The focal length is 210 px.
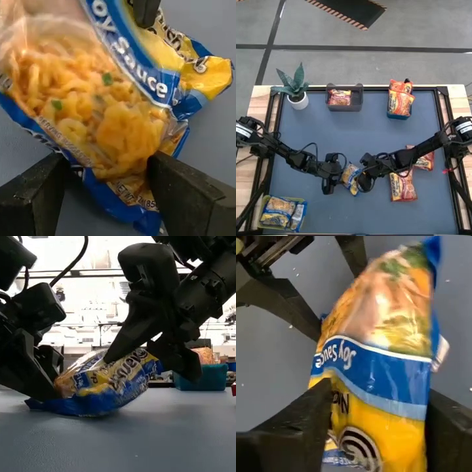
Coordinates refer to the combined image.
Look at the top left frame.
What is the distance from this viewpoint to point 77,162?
86 millimetres

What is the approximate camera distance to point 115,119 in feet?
0.28

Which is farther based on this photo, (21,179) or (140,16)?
(140,16)

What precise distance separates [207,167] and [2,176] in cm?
10.5

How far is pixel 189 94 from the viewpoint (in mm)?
112

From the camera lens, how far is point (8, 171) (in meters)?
0.10

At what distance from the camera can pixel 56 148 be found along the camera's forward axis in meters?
0.09

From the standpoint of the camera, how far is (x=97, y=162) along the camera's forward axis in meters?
0.09

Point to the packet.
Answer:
(86, 112)

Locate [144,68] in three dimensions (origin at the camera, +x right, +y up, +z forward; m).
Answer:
(0.011, 0.022, 0.094)

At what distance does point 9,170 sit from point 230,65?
0.417ft

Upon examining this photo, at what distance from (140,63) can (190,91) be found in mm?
34

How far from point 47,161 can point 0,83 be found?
0.117ft

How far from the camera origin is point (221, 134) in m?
0.13

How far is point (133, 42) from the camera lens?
3.62 inches

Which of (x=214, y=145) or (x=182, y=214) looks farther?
(x=214, y=145)

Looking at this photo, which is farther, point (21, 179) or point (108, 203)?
point (108, 203)

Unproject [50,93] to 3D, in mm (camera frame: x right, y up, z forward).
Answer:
(-26, 9, 79)
